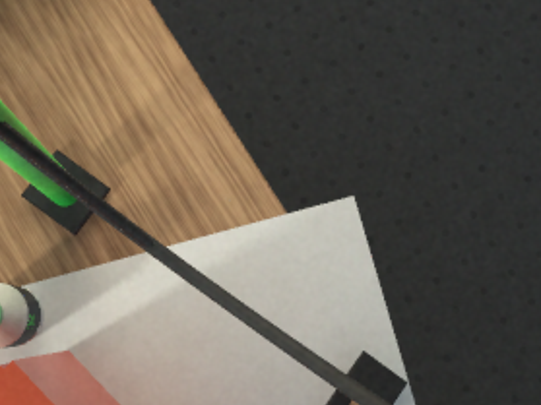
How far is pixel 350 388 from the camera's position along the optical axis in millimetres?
582

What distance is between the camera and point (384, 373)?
88.8cm

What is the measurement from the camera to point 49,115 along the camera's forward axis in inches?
35.98

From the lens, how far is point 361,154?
5.169 ft

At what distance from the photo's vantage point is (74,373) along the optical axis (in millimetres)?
809

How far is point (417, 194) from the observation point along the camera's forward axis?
5.160 ft

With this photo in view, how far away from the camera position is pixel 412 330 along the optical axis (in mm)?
1543

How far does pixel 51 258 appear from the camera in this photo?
2.941 ft

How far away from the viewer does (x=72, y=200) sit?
0.876 metres
